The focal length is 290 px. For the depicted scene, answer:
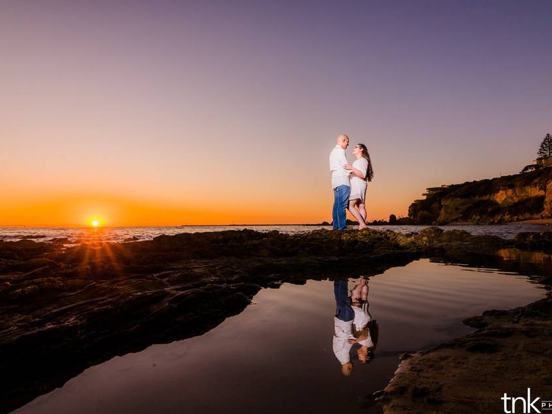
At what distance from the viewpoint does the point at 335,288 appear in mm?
4383

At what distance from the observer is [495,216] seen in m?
62.6

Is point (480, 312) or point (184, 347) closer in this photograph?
point (184, 347)

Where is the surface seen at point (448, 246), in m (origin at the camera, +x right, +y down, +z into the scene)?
(6.37, 1.49, 10.81)

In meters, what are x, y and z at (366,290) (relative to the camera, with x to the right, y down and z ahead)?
(1.32, 1.22, 4.23)

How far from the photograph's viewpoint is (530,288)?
14.1ft

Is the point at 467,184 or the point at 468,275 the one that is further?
the point at 467,184

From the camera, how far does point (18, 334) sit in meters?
2.31

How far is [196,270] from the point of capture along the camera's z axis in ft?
16.1

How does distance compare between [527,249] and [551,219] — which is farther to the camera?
[551,219]

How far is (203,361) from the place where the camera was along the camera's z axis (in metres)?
2.06

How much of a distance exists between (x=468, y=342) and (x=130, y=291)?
3.52 m

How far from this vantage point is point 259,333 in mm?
2612

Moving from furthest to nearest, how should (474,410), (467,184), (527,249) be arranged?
(467,184)
(527,249)
(474,410)

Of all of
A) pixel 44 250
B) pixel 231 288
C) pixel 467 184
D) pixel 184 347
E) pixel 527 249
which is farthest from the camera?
pixel 467 184

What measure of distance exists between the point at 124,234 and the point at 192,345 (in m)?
31.8

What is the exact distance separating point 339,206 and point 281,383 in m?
9.72

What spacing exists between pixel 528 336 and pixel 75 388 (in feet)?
10.5

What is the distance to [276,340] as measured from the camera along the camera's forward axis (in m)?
2.40

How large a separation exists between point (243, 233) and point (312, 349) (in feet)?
26.3

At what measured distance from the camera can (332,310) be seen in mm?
3203

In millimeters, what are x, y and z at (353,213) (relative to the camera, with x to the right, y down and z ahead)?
(2972, 255, 11097)

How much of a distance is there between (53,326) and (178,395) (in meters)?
1.68
